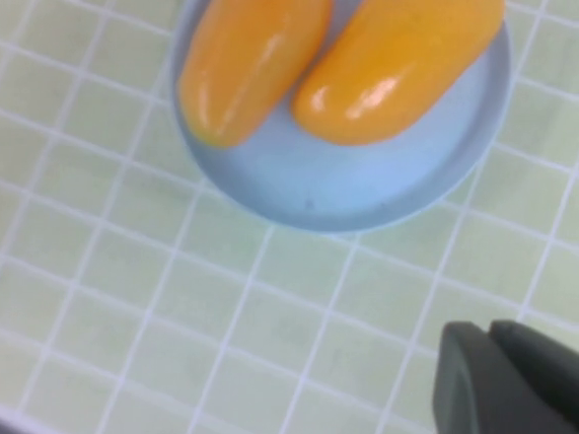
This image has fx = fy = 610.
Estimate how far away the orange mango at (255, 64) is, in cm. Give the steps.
True size ≈ 5.9 cm
Opposite edges: (194, 34), (293, 84)
Size in the image = sqrt((293 - 194)^2 + (84 - 34)^2) = 111 px
Distance from the camera = focal length * true size / size in the image = 610 * 5.9 / 111 = 32.4 cm
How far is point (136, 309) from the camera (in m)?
0.352
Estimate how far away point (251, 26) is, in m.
0.313
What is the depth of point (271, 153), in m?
0.356
